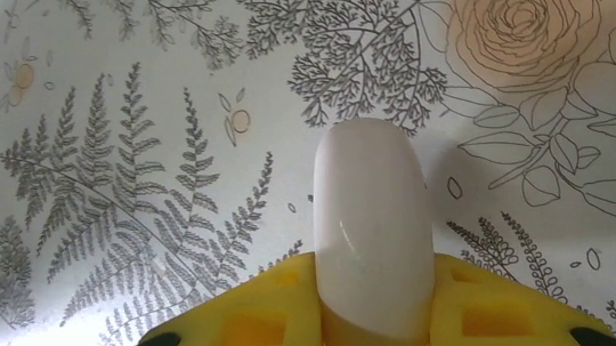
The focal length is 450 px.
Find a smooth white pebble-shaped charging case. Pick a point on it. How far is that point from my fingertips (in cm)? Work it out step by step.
Where the fingertips would meet: pixel (374, 281), depth ≈ 9.3 cm
Smooth white pebble-shaped charging case: pixel (371, 216), depth ≈ 7.1 cm
Forward = object depth − fingertip depth = 7.1 − 9.3 = -2.2 cm
Right of the fingertips ≈ -0.1 cm
Down from the fingertips ≈ -1.9 cm
Straight-line distance = √(forward² + right² + down²) = √((-2.2)² + (-0.1)² + (-1.9)²) = 2.9 cm
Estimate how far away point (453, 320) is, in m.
0.069
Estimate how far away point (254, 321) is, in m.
0.072
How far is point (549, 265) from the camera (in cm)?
10.3
